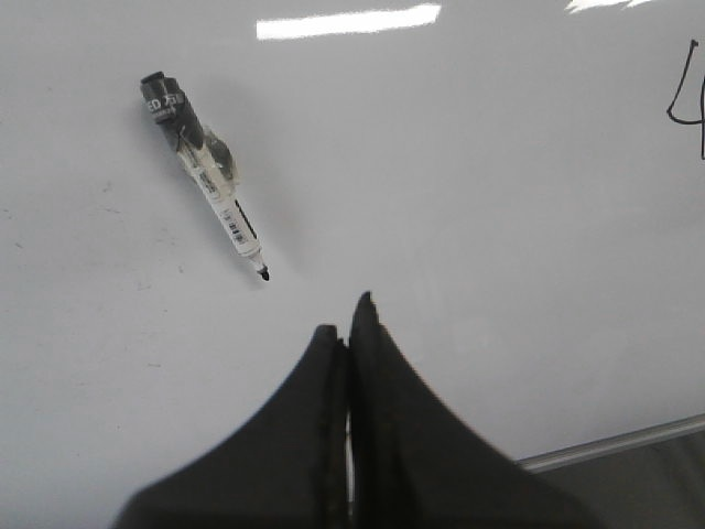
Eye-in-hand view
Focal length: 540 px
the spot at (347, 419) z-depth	10.3cm.
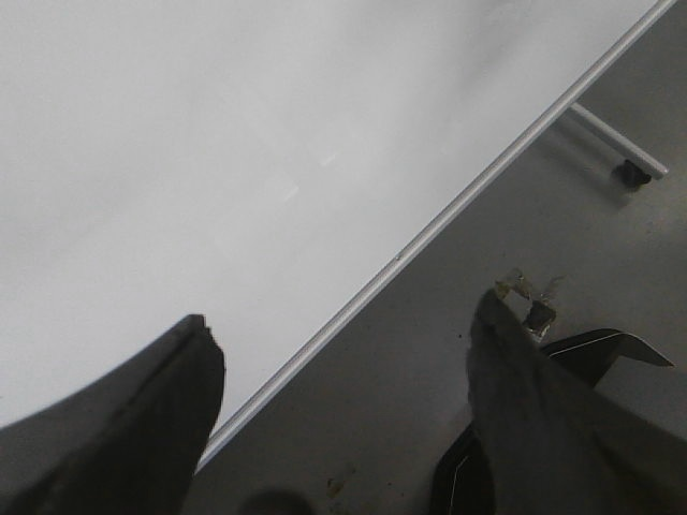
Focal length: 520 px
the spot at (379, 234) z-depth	44.6cm.
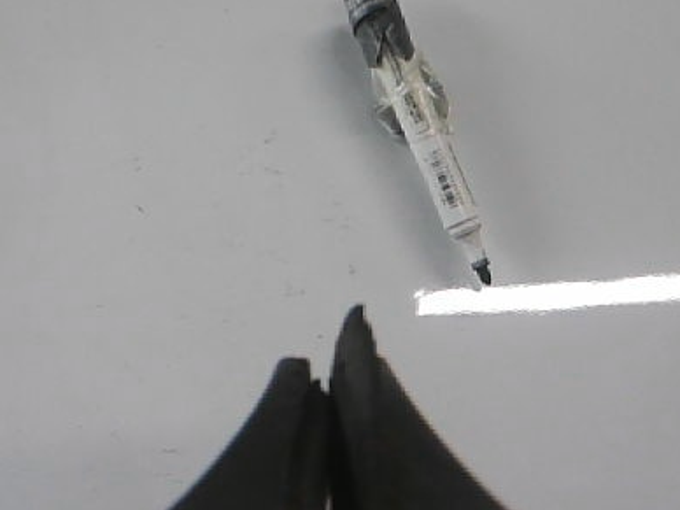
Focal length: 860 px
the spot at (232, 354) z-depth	35.1cm.
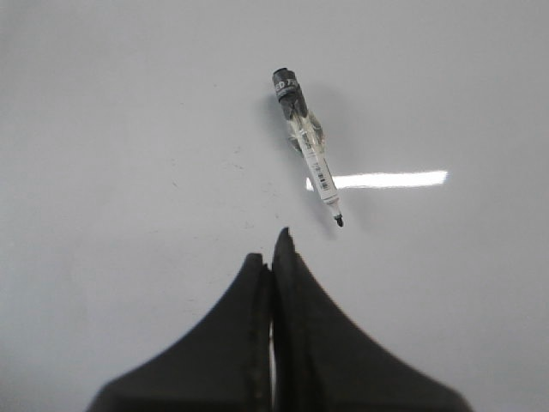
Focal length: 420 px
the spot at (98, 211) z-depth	36.3cm.
